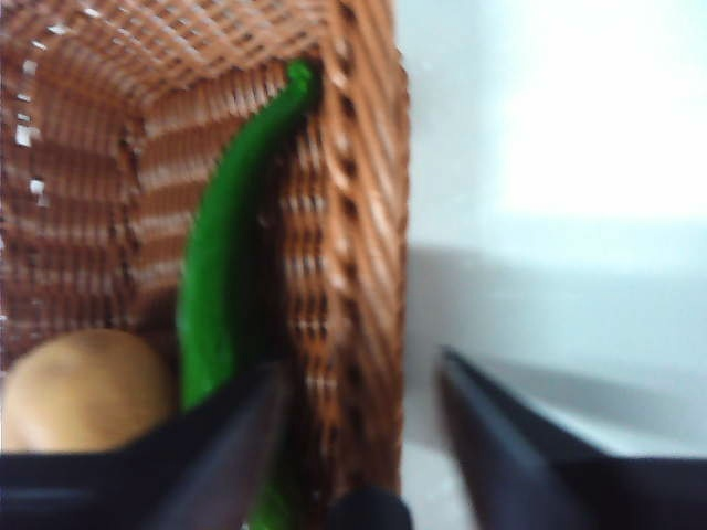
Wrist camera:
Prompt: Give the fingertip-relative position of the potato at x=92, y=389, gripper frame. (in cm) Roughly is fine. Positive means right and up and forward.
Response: [-9, -2, 3]

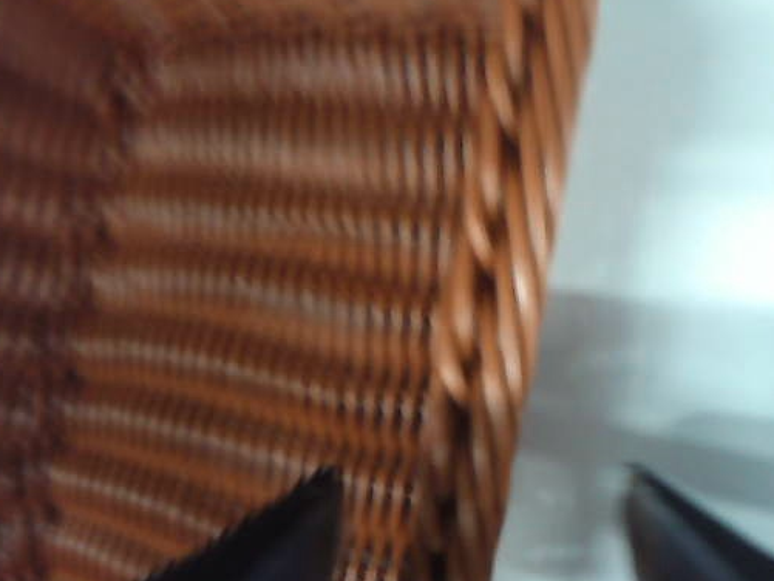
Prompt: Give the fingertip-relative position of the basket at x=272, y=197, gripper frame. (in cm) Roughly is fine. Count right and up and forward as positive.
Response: [-6, 4, 10]

